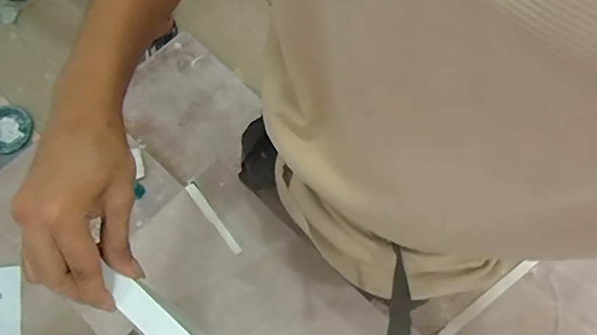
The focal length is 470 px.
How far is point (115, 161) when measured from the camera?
322 mm

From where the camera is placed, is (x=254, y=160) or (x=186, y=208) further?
(x=186, y=208)

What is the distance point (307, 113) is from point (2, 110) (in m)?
1.523

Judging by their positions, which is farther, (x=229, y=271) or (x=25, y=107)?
(x=25, y=107)

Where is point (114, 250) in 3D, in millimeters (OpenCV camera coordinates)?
(-137, 61, 339)

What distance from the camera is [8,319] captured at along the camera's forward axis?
1294 millimetres

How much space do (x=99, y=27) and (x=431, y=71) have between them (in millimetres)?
241

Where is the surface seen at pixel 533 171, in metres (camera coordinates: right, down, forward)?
(0.142, 0.003, 0.296)

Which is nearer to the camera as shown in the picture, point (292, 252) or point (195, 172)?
point (292, 252)

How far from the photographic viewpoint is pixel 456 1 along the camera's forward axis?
0.753 ft

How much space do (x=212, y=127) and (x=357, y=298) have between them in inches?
40.01

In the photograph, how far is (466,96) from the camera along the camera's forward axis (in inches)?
10.71

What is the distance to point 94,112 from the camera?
1.060ft

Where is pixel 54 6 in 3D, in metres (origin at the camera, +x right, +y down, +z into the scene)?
(-0.911, -0.604, 1.718)

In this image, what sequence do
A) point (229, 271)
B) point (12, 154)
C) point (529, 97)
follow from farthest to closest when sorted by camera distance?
point (12, 154)
point (229, 271)
point (529, 97)

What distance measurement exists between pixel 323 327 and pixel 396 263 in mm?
236

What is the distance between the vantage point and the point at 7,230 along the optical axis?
4.530 feet

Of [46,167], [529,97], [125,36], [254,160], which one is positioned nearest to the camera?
[529,97]

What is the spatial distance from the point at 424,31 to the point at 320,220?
1.032 ft

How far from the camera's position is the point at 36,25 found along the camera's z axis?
1659 millimetres

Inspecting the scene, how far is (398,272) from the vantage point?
506 millimetres

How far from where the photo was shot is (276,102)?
0.416 metres

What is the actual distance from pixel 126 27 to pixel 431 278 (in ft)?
1.356
